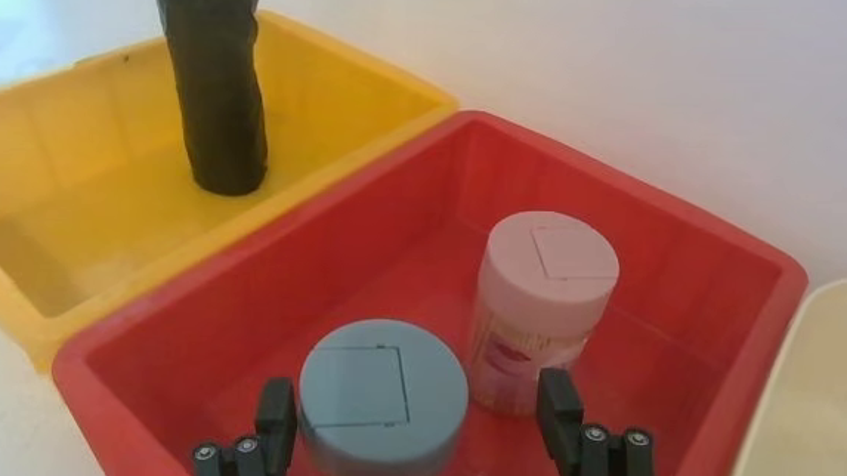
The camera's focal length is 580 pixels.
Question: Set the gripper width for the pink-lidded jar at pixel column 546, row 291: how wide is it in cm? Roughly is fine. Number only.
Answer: 5

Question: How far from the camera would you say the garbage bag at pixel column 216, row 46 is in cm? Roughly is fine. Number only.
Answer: 29

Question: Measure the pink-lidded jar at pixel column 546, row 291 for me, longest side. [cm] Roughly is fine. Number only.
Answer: 9

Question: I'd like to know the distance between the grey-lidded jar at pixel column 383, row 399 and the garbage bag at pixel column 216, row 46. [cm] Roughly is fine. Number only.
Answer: 22

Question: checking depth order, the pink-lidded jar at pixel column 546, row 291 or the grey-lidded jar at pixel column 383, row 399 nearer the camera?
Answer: grey-lidded jar

